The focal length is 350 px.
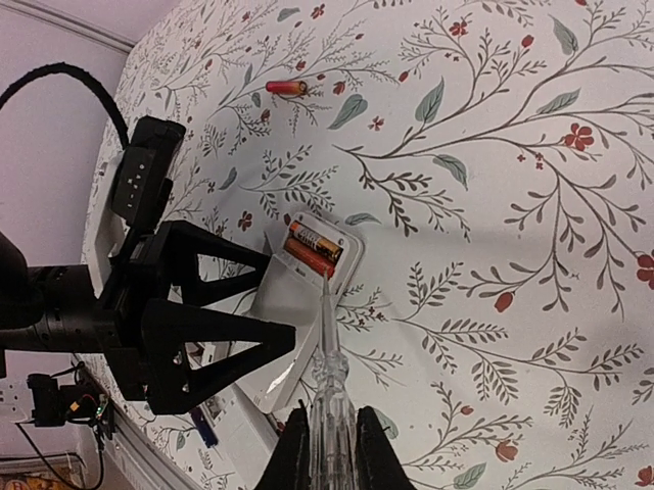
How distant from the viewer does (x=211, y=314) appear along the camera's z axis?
0.521ft

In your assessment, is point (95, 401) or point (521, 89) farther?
point (95, 401)

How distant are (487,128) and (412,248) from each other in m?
0.081

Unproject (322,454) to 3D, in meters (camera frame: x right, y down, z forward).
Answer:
(-0.001, 0.047, 0.068)

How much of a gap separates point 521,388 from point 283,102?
0.265 m

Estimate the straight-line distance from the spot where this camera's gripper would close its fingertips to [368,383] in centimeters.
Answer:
11.0

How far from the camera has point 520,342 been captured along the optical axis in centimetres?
14.9

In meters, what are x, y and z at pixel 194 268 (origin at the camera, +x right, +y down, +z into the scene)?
(-0.095, 0.018, 0.234)

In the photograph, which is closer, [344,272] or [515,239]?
[515,239]

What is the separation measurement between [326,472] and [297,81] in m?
0.275

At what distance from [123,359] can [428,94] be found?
0.746 ft

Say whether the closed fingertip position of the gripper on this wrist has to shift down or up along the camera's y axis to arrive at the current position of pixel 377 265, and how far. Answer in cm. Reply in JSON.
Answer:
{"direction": "up", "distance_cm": 3.9}

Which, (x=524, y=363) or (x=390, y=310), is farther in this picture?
(x=390, y=310)

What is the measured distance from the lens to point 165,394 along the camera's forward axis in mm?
153

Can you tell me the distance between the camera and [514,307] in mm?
154

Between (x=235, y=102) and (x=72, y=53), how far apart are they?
2.125 ft

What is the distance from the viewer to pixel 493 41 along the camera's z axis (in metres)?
0.172

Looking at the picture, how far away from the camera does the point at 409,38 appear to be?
8.21 inches

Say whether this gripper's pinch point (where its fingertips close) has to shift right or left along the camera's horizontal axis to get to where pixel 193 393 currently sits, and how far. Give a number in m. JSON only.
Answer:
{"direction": "left", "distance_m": 0.072}

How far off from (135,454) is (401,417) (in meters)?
0.428

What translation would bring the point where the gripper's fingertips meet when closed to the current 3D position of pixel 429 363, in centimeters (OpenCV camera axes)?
(5.3, 1.3, 8.3)

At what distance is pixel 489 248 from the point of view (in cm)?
16.6

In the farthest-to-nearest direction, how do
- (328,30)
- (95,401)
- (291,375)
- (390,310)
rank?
(95,401)
(328,30)
(291,375)
(390,310)

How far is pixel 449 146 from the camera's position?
0.185 meters

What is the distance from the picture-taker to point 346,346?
0.208 metres

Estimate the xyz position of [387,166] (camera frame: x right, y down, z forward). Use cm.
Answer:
(3.6, -4.7, 20.8)

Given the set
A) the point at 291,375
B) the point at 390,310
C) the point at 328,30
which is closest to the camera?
the point at 390,310
